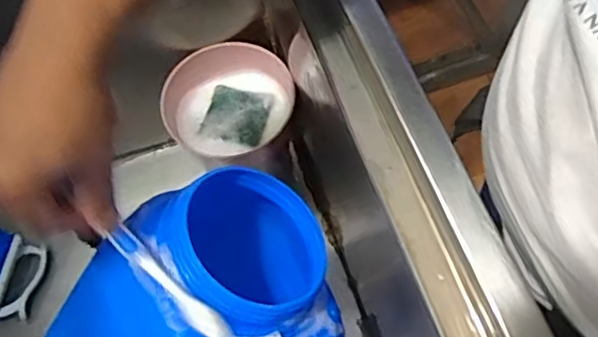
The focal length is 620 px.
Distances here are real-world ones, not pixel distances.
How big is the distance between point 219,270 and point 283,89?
28.4cm

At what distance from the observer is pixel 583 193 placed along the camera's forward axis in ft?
0.962

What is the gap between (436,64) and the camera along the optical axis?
1.589 m

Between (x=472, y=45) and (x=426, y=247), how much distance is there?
4.202 ft

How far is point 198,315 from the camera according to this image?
40.3 cm

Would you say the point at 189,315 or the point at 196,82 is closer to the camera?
the point at 189,315

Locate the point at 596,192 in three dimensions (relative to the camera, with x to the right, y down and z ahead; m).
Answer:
(0.139, 0.011, 0.288)

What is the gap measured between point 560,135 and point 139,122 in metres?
0.703

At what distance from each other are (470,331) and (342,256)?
0.433 meters

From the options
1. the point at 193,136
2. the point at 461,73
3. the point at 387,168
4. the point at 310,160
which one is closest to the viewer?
the point at 387,168

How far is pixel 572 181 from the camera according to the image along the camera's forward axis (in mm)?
296

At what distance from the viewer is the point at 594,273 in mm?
303

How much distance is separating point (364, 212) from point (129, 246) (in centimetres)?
49.2

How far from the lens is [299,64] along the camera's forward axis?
2.348ft

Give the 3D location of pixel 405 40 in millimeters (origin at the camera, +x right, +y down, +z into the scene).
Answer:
(270, -323, 1540)

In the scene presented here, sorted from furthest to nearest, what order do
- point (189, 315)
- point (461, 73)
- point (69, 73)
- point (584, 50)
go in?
1. point (461, 73)
2. point (189, 315)
3. point (69, 73)
4. point (584, 50)

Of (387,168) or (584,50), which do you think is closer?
(584,50)

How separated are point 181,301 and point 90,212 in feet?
0.268

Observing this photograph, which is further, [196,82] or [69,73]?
[196,82]

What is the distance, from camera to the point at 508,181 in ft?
1.222

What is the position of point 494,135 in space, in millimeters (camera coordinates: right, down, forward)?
(123, -21, 386)

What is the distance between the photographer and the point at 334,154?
0.879 m

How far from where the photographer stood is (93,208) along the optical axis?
378 mm
